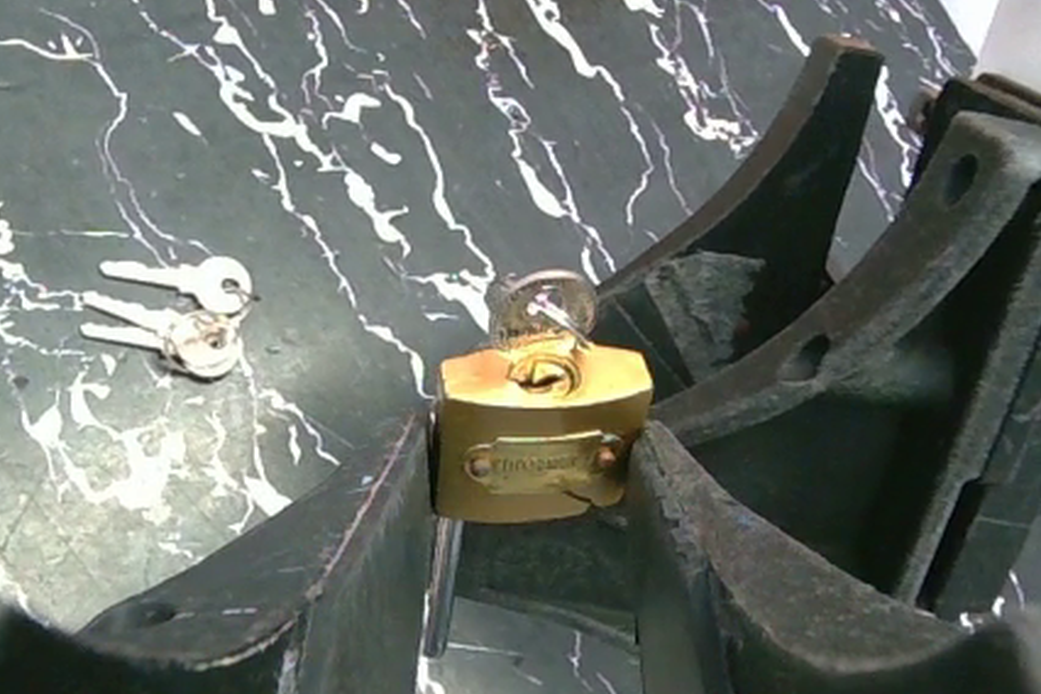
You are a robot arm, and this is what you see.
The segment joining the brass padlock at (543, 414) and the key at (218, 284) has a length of 200 mm.
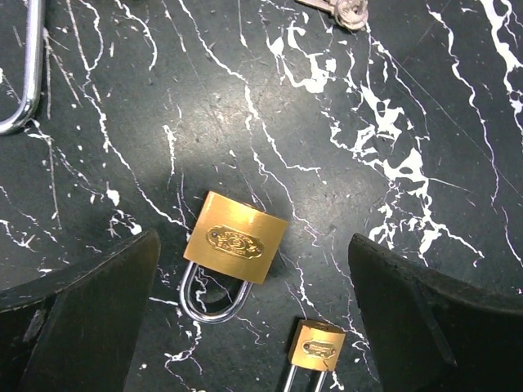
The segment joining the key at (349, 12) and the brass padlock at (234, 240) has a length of 146 mm.
